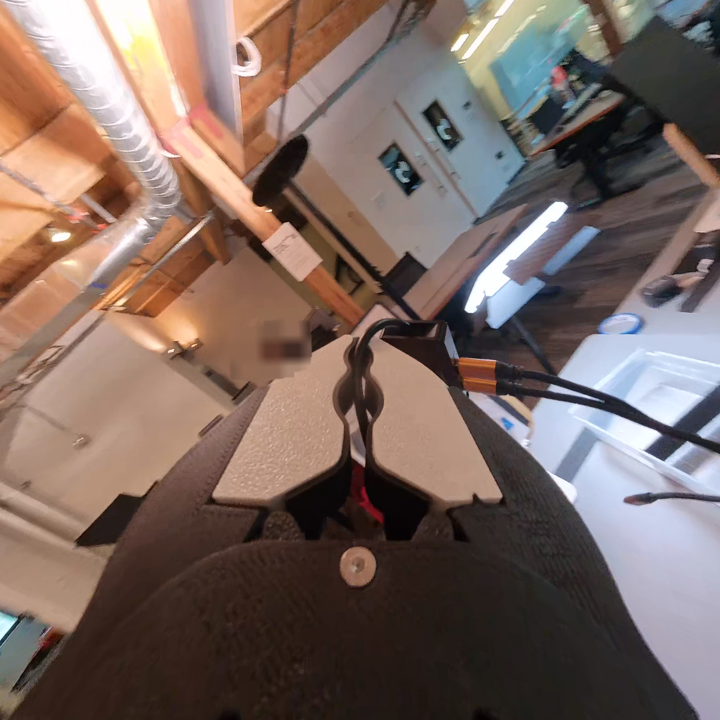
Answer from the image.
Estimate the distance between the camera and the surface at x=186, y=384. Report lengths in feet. 14.2 ft
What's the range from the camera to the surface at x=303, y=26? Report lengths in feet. 11.7 ft
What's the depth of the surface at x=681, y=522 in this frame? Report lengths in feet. 1.7 ft
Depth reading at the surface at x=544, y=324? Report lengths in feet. 7.5 ft
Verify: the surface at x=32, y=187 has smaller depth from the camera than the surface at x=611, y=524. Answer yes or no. no
